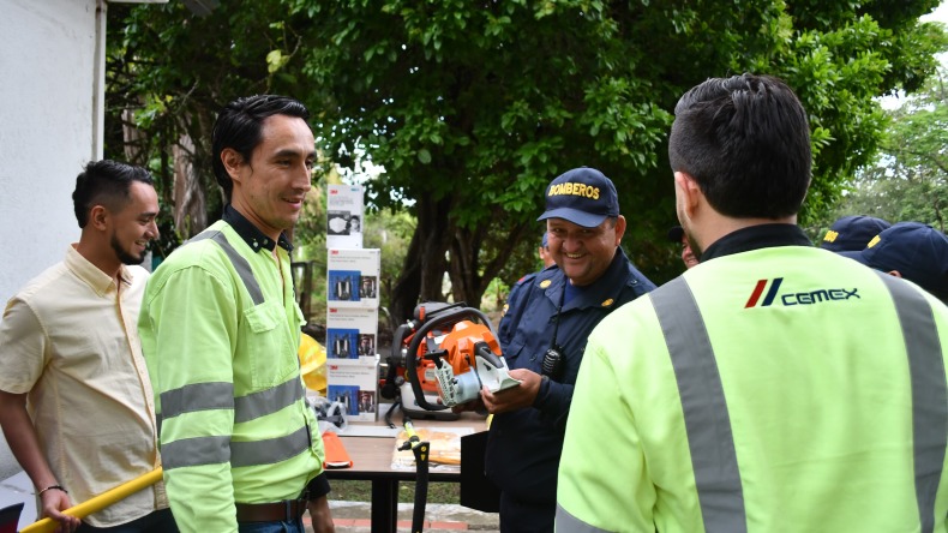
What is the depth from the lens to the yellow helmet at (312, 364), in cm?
457.4
